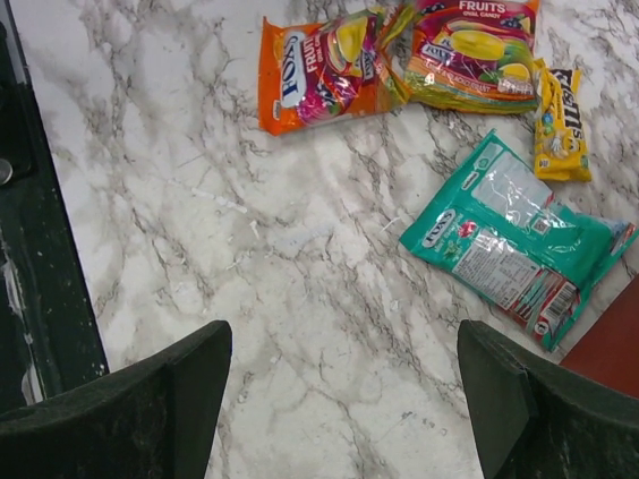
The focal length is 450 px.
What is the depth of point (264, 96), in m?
0.445
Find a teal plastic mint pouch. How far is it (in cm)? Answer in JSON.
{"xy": [535, 255], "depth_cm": 38.4}
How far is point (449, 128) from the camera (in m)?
0.450
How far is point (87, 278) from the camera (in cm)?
43.8
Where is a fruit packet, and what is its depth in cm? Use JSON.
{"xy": [471, 62], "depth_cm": 42.3}
